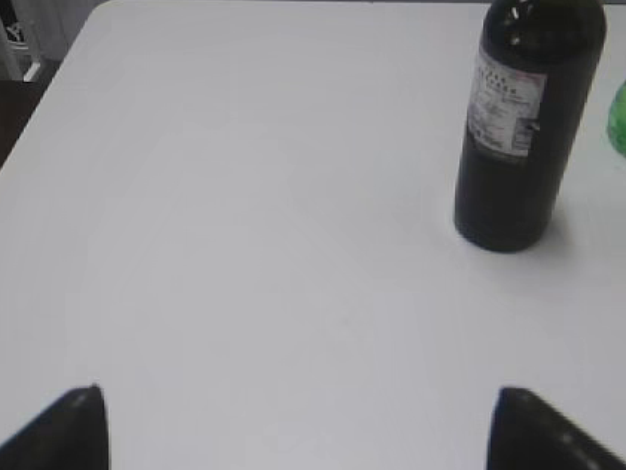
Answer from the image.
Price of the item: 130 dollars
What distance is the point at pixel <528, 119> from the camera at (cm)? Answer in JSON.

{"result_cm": 39}

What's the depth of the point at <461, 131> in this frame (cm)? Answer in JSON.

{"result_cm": 55}

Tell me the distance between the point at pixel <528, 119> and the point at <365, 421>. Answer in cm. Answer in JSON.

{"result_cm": 18}

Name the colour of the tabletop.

White

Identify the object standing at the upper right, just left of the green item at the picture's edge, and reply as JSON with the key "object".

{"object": "bottle"}

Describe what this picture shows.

A dark bottle with a pale label stands on a mostly empty white table, with two dark gripper fingertips at the bottom corners and part of a green object at the right edge.

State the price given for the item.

130 dollars

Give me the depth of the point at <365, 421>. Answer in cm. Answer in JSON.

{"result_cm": 38}

